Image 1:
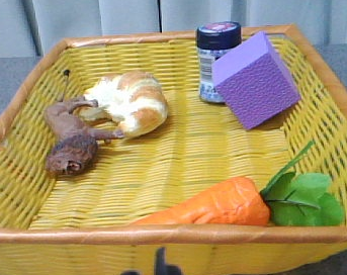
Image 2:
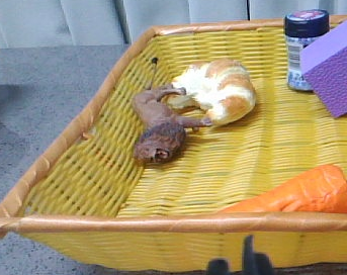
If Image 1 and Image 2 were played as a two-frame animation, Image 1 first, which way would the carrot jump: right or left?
right
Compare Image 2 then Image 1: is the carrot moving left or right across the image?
left
